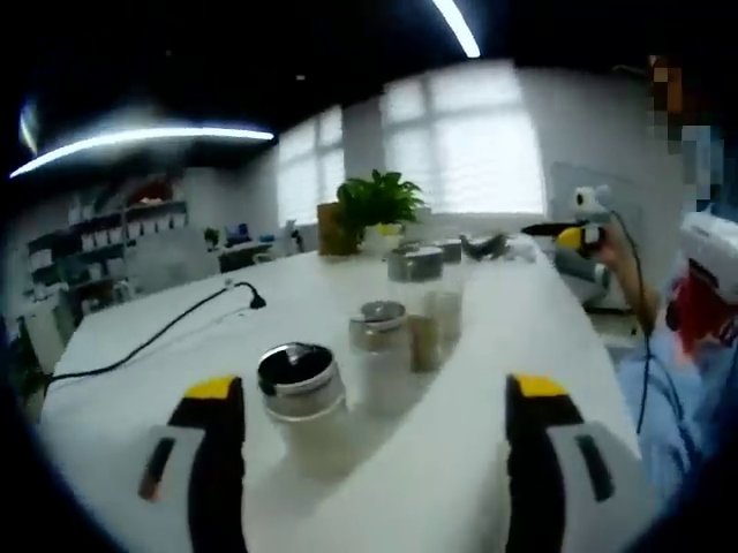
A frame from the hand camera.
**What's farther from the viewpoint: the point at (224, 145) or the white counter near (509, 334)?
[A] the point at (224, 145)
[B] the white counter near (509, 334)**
[A] the point at (224, 145)

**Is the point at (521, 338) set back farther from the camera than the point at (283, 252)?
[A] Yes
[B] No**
[B] No

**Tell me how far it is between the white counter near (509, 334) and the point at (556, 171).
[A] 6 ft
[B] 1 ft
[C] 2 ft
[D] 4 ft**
[A] 6 ft

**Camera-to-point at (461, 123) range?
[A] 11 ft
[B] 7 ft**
[B] 7 ft

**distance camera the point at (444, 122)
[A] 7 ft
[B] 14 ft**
[A] 7 ft

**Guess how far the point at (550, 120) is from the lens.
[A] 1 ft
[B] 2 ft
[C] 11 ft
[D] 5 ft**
[D] 5 ft

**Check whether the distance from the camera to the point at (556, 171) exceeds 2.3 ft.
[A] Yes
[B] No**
[A] Yes

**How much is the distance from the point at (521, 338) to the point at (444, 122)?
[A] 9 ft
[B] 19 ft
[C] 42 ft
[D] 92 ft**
[A] 9 ft

